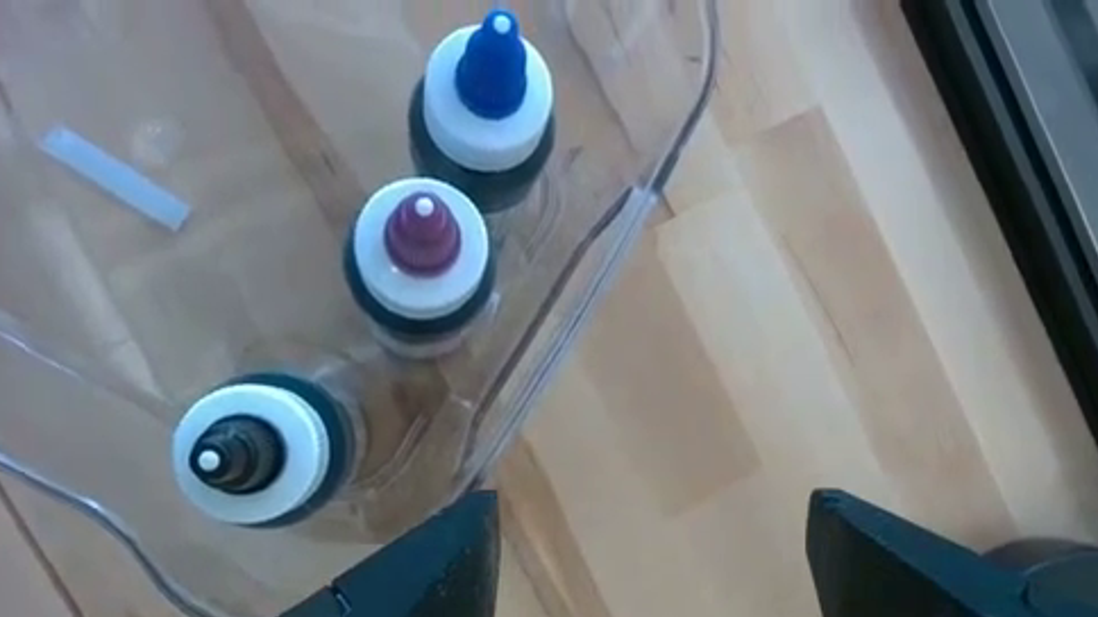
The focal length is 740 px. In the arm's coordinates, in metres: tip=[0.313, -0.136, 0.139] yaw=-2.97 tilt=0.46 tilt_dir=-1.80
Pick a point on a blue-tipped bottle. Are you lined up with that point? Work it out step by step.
Blue-tipped bottle: pixel (482, 105)
Spot straight below the gripper: (548, 486)
Offset right in the picture ≈ -0.028 m
Offset up in the picture ≈ 0.082 m
Picture right, in the arm's axes = (cos(yaw), sin(yaw)) = (cos(-2.97), sin(-2.97)) = (-0.985, -0.171)
Picture up, in the arm's axes = (-sin(yaw), cos(yaw)) = (0.171, -0.985)
Move = offset right × picture right + offset up × picture up = -0.028 × (-0.985, -0.171) + 0.082 × (0.171, -0.985) = (0.042, -0.076) m
New position = tip + move = (0.313, -0.136) + (0.042, -0.076) = (0.355, -0.212) m
Distance to move = √(0.042² + (-0.076)²) = 0.087 m
Lined up (within 0.02 m)? 0.087 ≥ 0.02, so no
